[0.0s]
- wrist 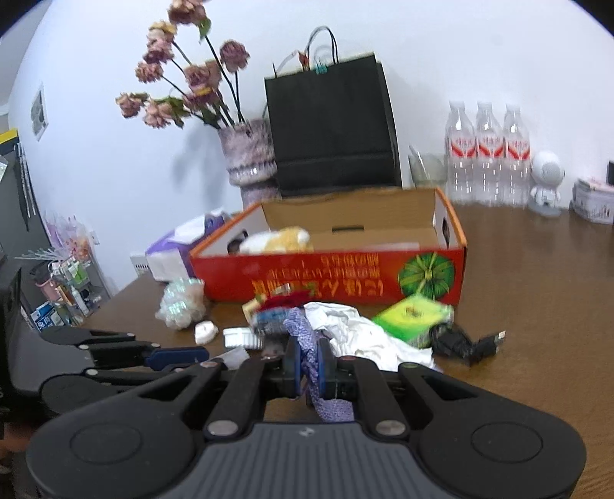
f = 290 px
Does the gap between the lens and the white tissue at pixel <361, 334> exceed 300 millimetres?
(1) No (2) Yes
(1)

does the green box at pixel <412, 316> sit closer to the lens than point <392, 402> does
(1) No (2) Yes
(1)

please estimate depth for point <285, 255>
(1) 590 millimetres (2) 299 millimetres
(2)

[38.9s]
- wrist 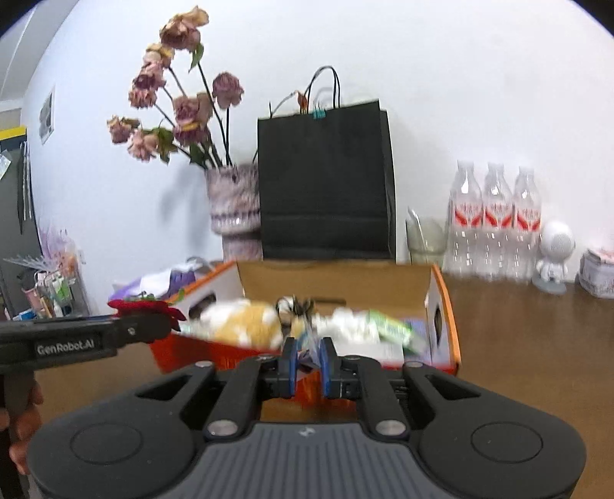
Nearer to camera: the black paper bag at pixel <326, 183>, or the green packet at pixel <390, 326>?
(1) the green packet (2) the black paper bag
(1)

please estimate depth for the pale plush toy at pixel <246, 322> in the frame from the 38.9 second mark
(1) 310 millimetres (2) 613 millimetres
(1)

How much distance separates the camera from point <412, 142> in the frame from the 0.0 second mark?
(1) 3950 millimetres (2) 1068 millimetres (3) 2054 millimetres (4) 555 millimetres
(4)

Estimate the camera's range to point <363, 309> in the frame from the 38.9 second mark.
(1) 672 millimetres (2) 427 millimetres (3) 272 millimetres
(2)

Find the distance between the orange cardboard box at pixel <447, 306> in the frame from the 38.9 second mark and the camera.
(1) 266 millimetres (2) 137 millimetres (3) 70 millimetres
(1)

